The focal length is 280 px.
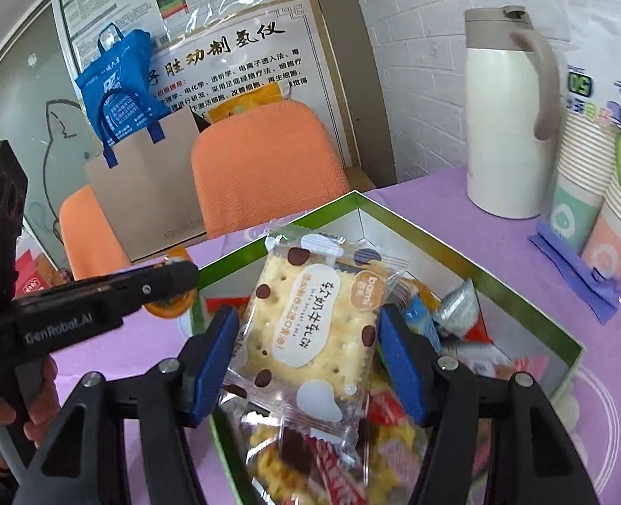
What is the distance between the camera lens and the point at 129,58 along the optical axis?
22.79 inches

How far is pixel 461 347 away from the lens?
19.1 centimetres

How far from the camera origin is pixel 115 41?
1.892 feet

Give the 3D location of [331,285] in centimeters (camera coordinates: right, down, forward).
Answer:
(0.9, 1.4, 12.0)

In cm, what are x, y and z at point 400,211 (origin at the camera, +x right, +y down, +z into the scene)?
(12.5, -5.6, 37.1)

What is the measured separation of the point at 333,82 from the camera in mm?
839

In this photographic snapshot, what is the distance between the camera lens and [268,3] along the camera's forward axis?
0.620m

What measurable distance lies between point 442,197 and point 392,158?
0.730 metres

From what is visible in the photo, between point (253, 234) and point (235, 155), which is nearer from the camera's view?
point (253, 234)

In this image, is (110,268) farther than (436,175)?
Yes

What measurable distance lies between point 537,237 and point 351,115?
0.828m

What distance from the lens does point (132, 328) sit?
12.96 inches

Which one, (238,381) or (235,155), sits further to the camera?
(235,155)

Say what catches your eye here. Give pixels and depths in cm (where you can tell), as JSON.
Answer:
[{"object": "orange pouch", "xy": [168, 309], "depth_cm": 15.2}, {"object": "clear-wrapped cracker packet", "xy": [314, 315]}]

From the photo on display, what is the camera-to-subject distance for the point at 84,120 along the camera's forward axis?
0.785 meters

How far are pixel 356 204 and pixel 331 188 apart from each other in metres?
0.358

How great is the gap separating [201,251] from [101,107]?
2.262ft

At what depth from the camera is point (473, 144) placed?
28.7 cm
